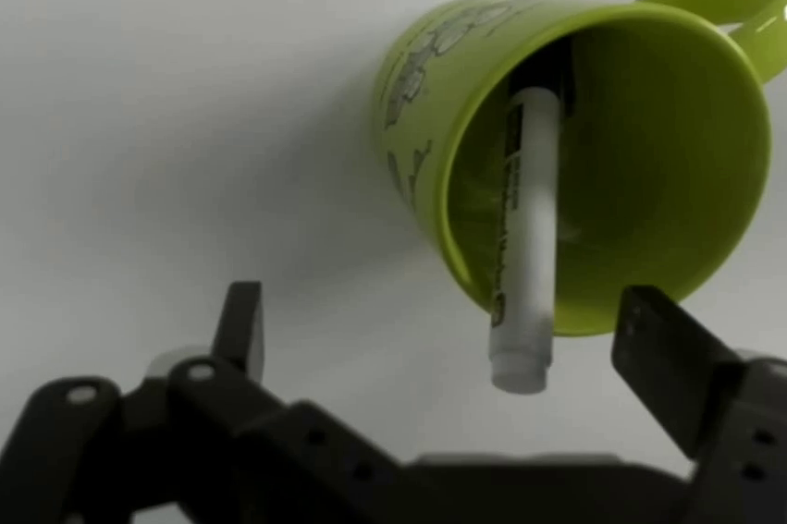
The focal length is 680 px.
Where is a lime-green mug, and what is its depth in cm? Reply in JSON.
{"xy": [665, 137], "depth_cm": 19.5}
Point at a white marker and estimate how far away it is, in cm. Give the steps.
Position in the image: (524, 274)
Endpoints: (499, 239), (556, 242)
Size in pixels = √((556 − 499)² + (242 − 239)²) = 57 px
Real size ≈ 1.4 cm
Depth = focal length × real size ÷ size in pixels = 680 × 1.4 ÷ 57 = 16.7 cm
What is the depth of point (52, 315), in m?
0.265
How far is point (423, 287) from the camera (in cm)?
27.9
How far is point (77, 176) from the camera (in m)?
0.246
